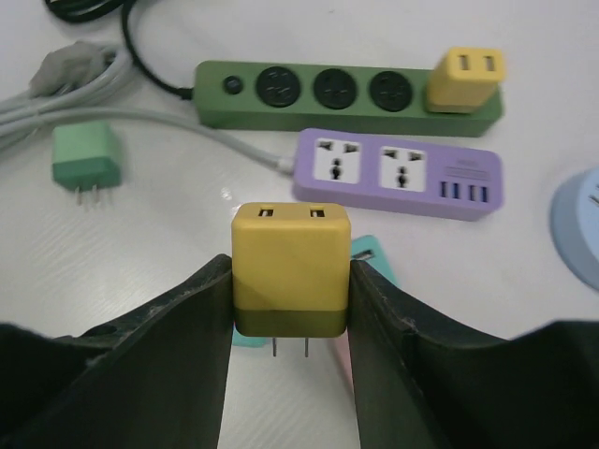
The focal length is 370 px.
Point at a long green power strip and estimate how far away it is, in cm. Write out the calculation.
Location: (238, 95)
Edge pixels: (194, 93), (501, 105)
Size in the image = sqrt((501 - 194)^2 + (105 - 93)^2) = 307 px
Actual size: about 24.5 cm
Depth = focal length * actual size / size in the image = 370 * 24.5 / 307 = 29.5 cm
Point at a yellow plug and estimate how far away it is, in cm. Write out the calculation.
Location: (466, 77)
Edge pixels: (429, 78), (500, 81)
Size in the image = sqrt((500 - 429)^2 + (81 - 78)^2) = 71 px
Actual size: about 4.7 cm
Depth = focal length * actual size / size in the image = 370 * 4.7 / 71 = 24.5 cm
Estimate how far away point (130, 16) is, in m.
0.330
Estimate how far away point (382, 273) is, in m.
0.208
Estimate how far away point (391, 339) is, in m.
0.076
